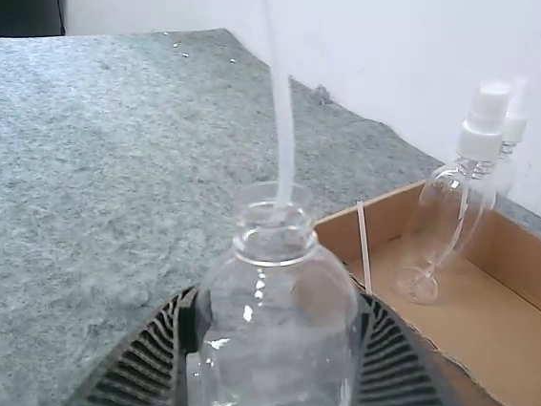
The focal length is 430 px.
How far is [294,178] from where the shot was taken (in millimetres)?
404

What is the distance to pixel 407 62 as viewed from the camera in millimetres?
498

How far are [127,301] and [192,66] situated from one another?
418 mm

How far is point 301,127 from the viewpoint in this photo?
50.0 centimetres

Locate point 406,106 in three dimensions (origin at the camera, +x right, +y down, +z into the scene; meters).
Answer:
(0.163, -0.115, 0.513)

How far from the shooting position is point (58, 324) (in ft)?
0.782

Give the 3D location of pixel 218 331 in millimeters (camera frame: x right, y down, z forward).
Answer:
(-14, 34, 115)

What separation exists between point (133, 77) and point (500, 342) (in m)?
0.473

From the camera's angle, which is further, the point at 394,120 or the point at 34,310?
the point at 394,120

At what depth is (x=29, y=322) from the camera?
0.774ft

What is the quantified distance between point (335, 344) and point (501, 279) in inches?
10.67

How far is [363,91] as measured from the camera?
0.552 meters

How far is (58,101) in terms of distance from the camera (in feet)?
1.465

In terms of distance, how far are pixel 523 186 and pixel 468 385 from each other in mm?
317

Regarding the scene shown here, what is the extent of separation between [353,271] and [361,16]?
355 millimetres

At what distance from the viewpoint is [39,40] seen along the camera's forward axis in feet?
1.888

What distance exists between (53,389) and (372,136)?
0.409m

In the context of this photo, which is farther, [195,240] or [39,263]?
[195,240]

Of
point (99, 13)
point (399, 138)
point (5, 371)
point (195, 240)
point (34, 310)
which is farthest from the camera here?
point (99, 13)

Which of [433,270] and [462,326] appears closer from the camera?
[462,326]

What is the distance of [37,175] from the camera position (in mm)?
342

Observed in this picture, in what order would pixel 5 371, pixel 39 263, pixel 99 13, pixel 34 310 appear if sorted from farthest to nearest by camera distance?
pixel 99 13 > pixel 39 263 > pixel 34 310 > pixel 5 371

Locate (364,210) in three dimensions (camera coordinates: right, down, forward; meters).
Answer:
(0.064, 0.005, 0.290)
